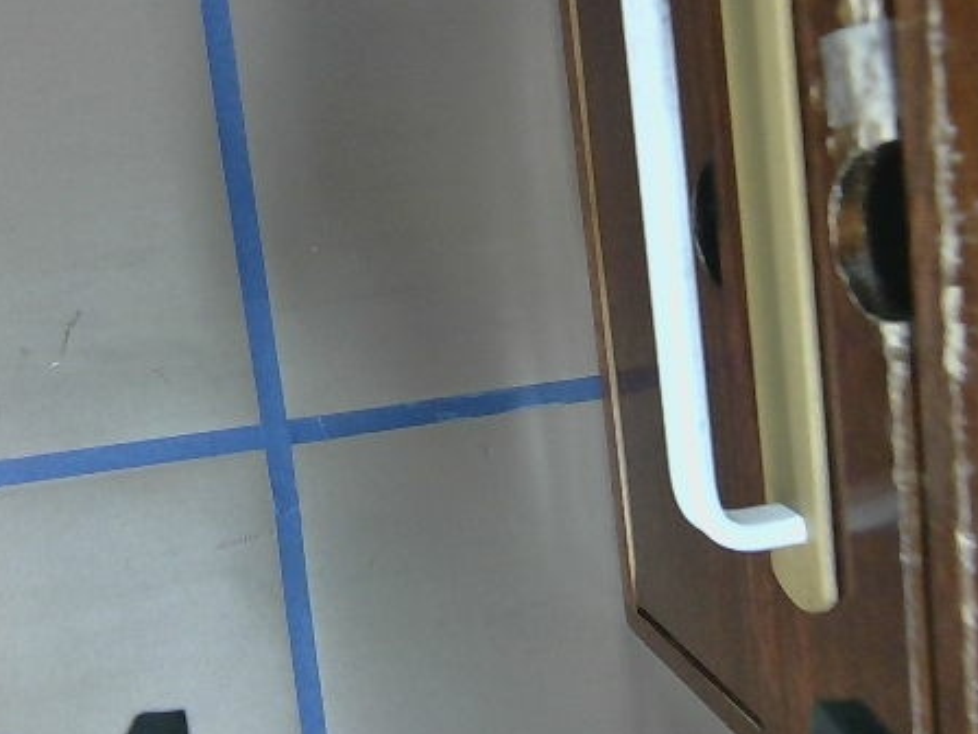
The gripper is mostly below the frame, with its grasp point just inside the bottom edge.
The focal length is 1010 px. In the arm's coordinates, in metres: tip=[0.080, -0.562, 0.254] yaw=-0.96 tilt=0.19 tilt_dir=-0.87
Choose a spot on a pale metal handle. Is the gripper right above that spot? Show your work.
Pale metal handle: at (749, 529)
Spot straight below the gripper: (334, 451)
Error right in the image ≈ 0.092 m
Error up in the image ≈ 0.004 m
Image right, in the arm's axes = (cos(yaw), sin(yaw)) = (cos(-0.96), sin(-0.96)) = (0.574, -0.819)
Image up, in the arm's axes = (-sin(yaw), cos(yaw)) = (0.819, 0.574)
Move = error right × image right + error up × image up = 0.092 × (0.574, -0.819) + 0.004 × (0.819, 0.574) = (0.056, -0.073) m
New position = tip + move = (0.080, -0.562) + (0.056, -0.073) = (0.136, -0.635) m
Length of the move = √(0.056² + (-0.073)²) = 0.092 m
Lined up (within 0.02 m)? 0.092 ≥ 0.02, so no
